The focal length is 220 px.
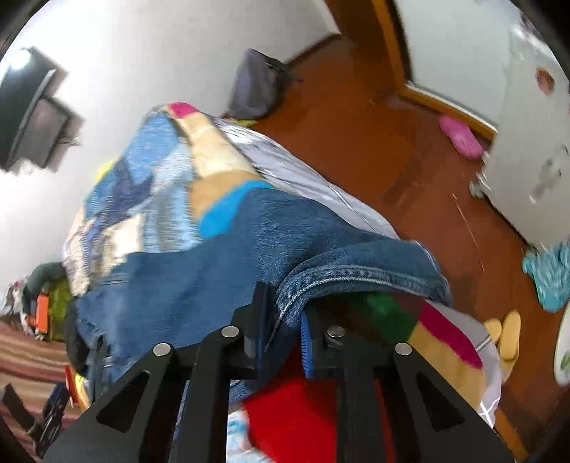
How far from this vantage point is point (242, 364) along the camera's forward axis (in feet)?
0.211

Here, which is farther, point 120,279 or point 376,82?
point 376,82

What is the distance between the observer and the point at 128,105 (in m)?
0.950

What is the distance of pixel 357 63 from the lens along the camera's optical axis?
1.019 meters

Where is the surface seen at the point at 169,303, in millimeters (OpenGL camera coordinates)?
(-106, -65, -188)

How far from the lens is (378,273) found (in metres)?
0.090

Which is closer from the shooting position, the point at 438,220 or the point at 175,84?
the point at 438,220

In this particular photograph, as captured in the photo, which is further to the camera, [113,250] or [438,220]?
[438,220]

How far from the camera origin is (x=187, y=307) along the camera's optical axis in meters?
0.182

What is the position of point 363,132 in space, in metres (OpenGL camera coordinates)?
(0.370, 0.454, -0.823)

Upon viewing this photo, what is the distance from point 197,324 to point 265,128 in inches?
47.21

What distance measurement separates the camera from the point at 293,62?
4.392 ft

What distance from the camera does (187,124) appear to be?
1.846ft

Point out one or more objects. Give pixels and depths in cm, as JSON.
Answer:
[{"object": "jacket", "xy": [356, 278], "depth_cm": 8.8}, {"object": "grey bag", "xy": [255, 86], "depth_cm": 105.4}]

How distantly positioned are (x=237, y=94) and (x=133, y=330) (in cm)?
134.0

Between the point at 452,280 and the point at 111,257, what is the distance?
2.747 ft

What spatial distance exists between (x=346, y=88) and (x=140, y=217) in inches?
47.22

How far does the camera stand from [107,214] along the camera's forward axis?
514mm
